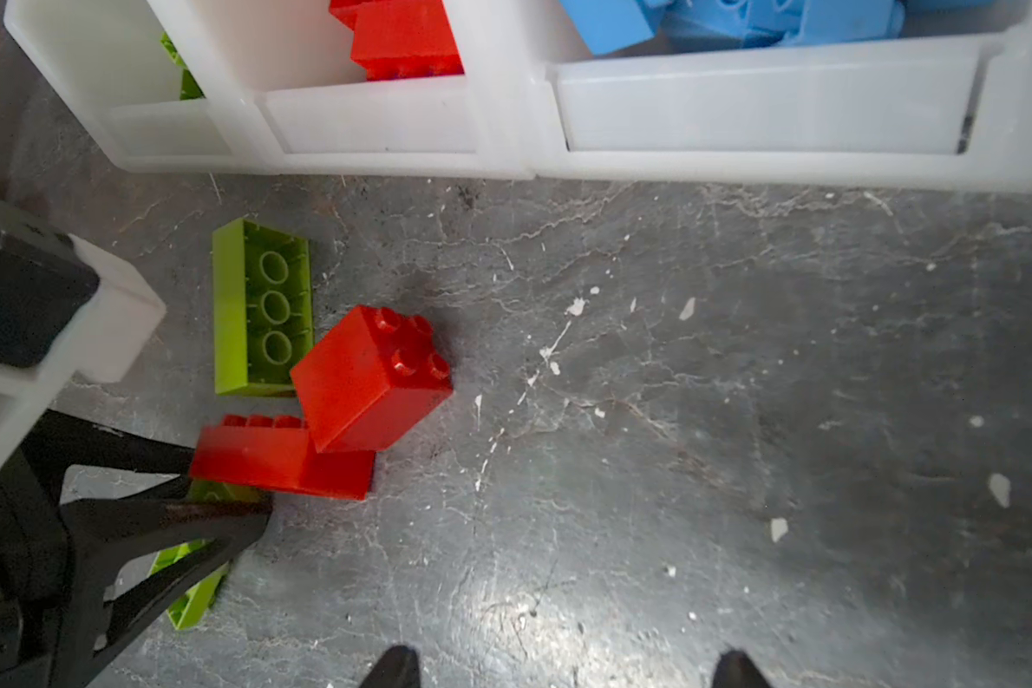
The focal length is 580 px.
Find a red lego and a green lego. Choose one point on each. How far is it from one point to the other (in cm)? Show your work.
Red lego: at (374, 376), depth ≈ 18.6 cm
Green lego: at (264, 304), depth ≈ 23.5 cm
Offset in the image plane ≈ 6.6 cm
Depth offset = 23.5 - 18.6 = 4.9 cm
Total distance = sqrt(offset in the image plane^2 + depth offset^2) = sqrt(6.6^2 + 4.9^2) = 8.2 cm
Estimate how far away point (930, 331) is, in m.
0.144
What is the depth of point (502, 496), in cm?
19.6
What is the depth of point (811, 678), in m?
0.148
